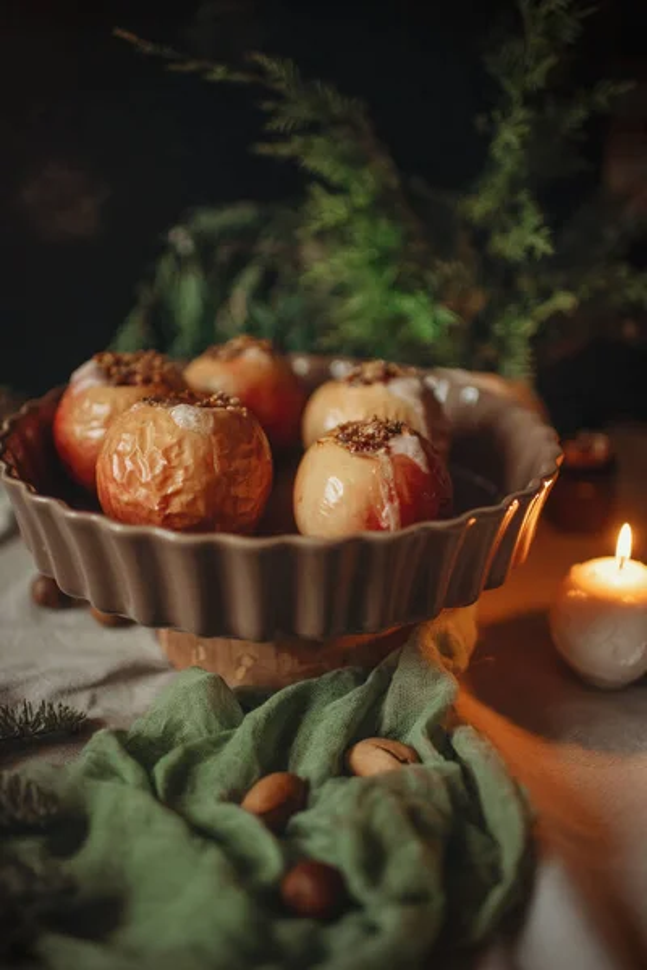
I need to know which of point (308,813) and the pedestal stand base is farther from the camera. pedestal stand base
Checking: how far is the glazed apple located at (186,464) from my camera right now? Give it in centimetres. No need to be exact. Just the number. 55
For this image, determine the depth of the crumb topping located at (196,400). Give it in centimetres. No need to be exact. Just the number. 58
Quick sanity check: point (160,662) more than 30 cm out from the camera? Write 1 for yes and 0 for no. 1
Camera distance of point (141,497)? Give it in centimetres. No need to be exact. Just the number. 55
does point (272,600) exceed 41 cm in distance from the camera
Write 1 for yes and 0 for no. 1
